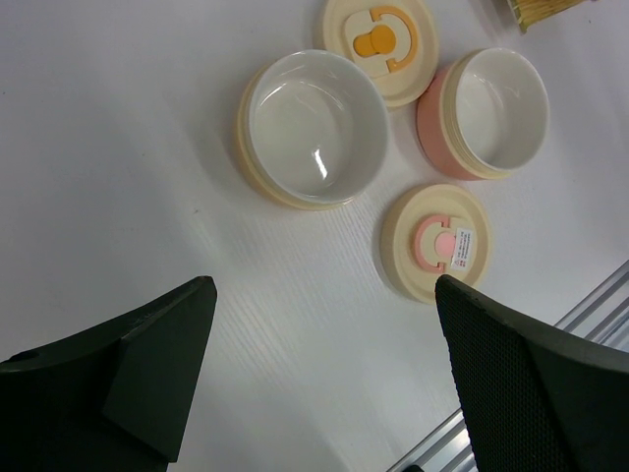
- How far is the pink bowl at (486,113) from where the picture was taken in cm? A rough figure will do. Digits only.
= 38
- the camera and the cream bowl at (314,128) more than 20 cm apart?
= Yes
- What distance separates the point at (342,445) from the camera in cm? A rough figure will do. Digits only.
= 35
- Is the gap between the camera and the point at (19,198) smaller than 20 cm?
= No
